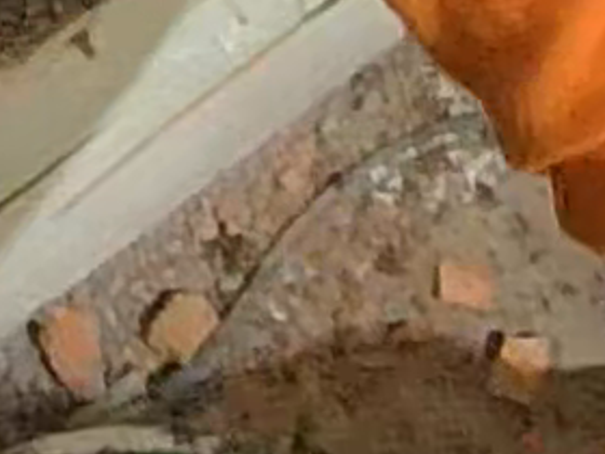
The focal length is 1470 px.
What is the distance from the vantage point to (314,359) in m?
1.556

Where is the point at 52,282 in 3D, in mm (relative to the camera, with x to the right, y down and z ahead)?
(-253, 55, 1521)

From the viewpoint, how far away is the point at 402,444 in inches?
61.42

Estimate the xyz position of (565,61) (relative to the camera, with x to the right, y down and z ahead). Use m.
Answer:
(0.051, -0.032, 0.284)

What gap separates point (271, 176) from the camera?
1.530m

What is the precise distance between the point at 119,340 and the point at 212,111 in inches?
10.02

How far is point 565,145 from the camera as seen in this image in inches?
11.85

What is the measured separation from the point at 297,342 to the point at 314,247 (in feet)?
0.333

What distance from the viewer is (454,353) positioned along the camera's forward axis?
1.546 m

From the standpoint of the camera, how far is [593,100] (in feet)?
0.954

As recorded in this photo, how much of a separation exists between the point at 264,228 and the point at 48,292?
9.00 inches

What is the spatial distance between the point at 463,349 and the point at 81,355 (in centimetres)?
39.4

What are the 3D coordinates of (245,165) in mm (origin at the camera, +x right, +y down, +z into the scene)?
(-59, -64, 1526)

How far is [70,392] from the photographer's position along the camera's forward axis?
5.056ft

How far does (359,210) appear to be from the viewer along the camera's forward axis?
1541 millimetres

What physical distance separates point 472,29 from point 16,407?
1311mm

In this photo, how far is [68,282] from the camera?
4.987 feet

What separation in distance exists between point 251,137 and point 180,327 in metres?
0.211
